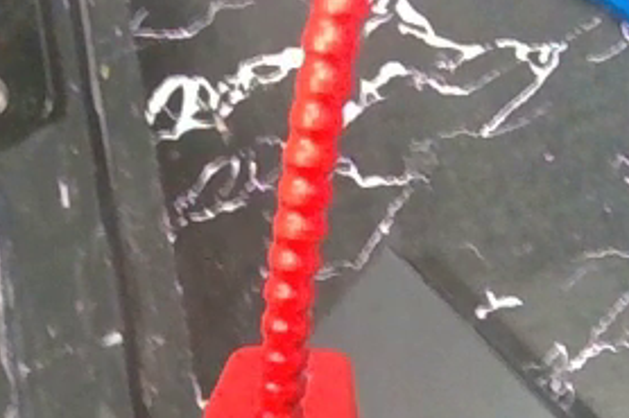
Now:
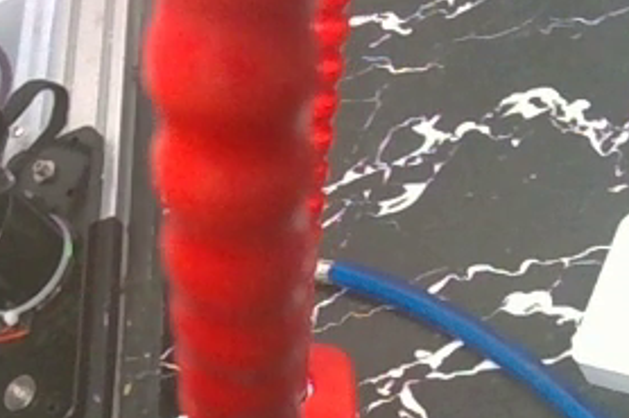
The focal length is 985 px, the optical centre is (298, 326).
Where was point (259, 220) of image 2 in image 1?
moved
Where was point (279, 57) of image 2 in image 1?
moved
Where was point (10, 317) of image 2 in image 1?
out of view
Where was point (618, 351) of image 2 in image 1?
out of view
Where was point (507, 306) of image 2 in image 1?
out of view
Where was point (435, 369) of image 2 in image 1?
out of view
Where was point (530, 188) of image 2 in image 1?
out of view
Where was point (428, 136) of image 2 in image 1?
out of view
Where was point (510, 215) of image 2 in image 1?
out of view
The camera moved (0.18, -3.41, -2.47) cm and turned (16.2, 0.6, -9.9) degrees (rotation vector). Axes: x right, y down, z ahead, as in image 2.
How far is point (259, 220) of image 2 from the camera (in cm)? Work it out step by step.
Same point in image 1: it moved, so can't triangulate
Depth by eye ≈ 6.5 cm
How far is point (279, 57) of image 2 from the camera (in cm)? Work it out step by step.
Same point in image 1: it moved, so can't triangulate
Depth by eye ≈ 5.8 cm
